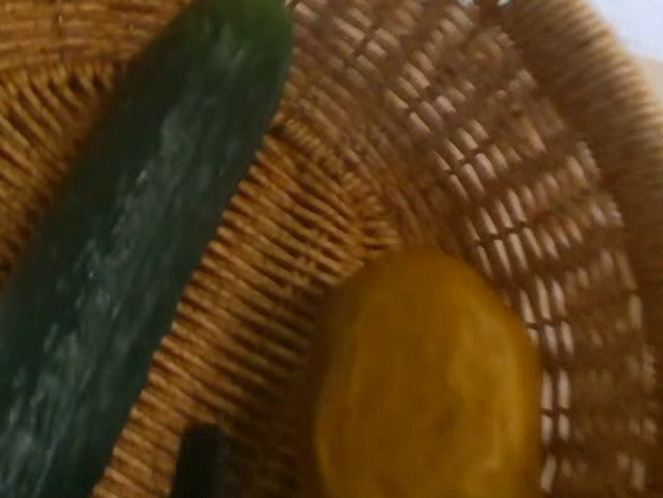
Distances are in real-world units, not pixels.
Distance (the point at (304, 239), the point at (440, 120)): 5.1cm.
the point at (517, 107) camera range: 26.7cm.
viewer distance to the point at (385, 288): 23.3cm.
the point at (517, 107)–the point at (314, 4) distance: 6.6cm.
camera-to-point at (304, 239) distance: 28.4cm.
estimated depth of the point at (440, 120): 28.9cm.
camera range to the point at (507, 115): 27.1cm.
